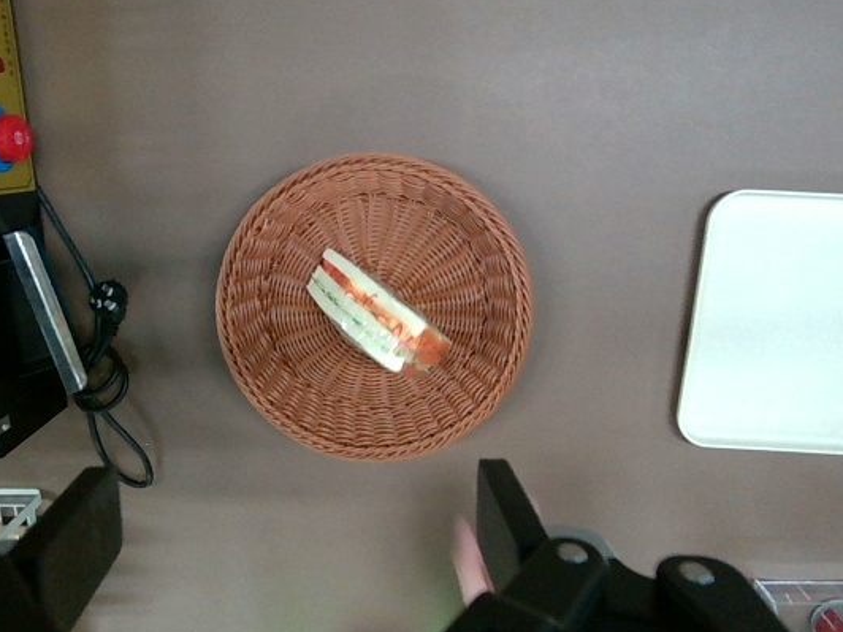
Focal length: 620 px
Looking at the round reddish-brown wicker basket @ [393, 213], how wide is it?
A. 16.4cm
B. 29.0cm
B
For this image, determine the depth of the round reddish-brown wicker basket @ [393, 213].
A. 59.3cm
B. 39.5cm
A
